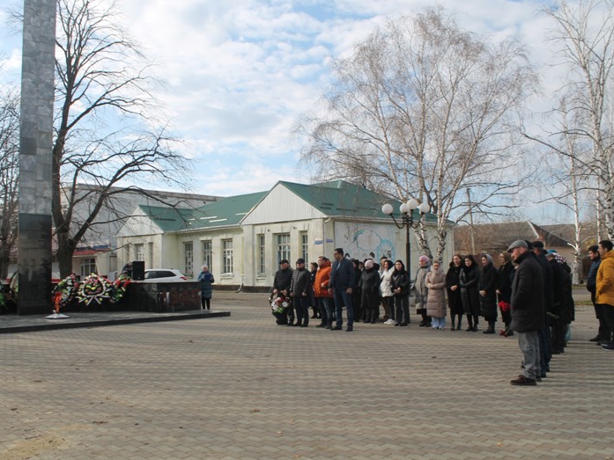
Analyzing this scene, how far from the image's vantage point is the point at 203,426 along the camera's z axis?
5.49 m

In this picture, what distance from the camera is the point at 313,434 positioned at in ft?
17.2

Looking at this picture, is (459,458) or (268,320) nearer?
(459,458)

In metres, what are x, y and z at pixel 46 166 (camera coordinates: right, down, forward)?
(-7.57, -1.84, 16.99)

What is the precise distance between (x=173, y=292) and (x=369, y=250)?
20047 millimetres

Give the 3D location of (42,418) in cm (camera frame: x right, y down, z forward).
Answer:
(-259, 185, 574)

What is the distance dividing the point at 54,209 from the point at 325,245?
48.5 feet

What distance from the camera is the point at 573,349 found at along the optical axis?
34.8ft

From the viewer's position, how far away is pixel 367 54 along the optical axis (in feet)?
82.9

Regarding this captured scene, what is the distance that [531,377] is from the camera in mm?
7309

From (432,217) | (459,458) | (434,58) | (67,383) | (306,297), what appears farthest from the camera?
(432,217)

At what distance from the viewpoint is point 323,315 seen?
14541 millimetres

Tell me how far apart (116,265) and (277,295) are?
1567 inches

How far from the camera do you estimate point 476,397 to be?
6.70 m

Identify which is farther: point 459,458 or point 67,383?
point 67,383

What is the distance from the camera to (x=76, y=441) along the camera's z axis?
5.00m

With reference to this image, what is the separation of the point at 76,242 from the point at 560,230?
195 ft

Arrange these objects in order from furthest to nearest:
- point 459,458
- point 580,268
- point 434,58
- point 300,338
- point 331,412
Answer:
1. point 580,268
2. point 434,58
3. point 300,338
4. point 331,412
5. point 459,458

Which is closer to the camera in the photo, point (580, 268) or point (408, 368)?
point (408, 368)

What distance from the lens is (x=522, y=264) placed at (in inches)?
287

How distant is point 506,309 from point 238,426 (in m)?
7.51

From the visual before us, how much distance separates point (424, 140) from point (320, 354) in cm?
1592

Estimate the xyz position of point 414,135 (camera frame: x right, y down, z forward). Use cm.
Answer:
(439, -389, 2429)
